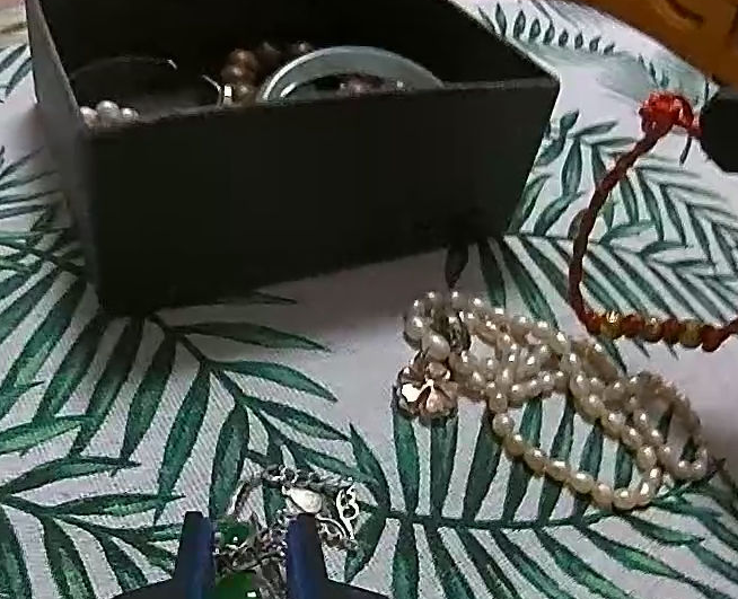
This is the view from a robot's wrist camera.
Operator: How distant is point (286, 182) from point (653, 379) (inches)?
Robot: 4.5 in
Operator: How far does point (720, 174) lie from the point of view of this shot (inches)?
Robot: 11.8 in
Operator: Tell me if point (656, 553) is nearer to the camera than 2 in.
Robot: No
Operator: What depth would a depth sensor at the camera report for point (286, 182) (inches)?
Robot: 6.3 in
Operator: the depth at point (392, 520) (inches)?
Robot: 5.6 in
